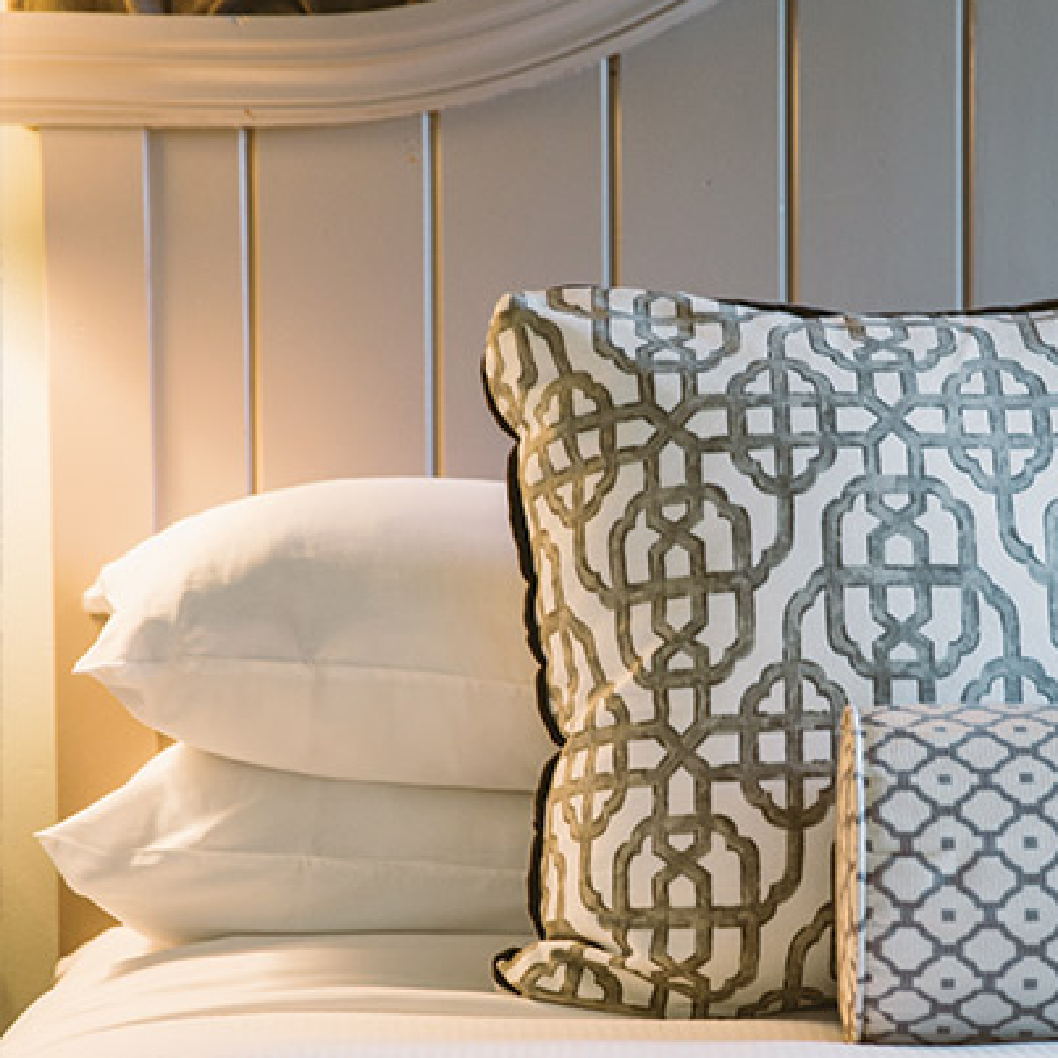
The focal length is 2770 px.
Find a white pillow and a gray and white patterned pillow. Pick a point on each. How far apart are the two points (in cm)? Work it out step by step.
White pillow: pixel (292, 854), depth ≈ 181.3 cm
Gray and white patterned pillow: pixel (857, 576), depth ≈ 160.7 cm
Difference in the image plane ≈ 40.6 cm
Depth difference = 181.3 - 160.7 = 20.6 cm
Straight-line distance = √(difference in the image plane² + depth difference²) = √(40.6² + 20.6²) = 45.5 cm
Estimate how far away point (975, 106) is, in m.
2.196
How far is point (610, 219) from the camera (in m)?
2.172
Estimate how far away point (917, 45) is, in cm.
219.0
